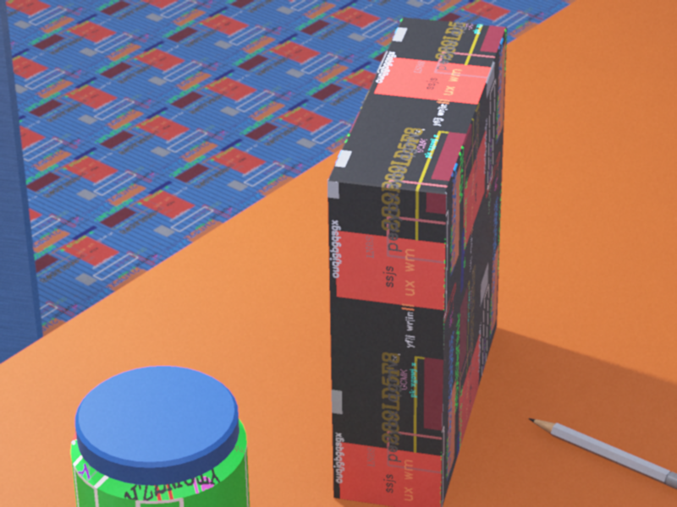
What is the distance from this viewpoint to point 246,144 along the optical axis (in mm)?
3180

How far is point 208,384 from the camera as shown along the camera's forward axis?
1.077 m

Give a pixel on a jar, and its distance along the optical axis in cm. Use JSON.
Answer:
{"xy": [160, 442], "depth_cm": 103.8}

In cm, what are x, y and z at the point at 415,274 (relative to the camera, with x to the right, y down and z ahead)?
(3.9, 1.1, 108.6)

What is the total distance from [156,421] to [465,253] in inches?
7.91

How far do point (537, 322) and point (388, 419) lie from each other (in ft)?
0.683

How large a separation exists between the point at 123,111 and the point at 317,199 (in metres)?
1.858

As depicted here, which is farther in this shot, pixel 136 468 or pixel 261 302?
pixel 261 302

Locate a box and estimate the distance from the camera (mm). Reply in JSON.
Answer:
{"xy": [415, 261], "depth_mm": 1082}

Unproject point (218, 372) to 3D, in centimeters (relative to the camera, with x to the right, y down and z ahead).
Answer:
(-7.2, 7.2, 128.3)

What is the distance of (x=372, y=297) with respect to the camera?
1101 millimetres

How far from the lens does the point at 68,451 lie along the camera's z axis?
1.221m

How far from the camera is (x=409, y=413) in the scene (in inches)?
44.78

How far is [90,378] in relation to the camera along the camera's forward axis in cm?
127.9

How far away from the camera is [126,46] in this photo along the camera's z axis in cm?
344.3

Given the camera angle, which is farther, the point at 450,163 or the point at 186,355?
the point at 186,355

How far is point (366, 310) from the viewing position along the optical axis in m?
1.106

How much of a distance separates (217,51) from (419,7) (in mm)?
361
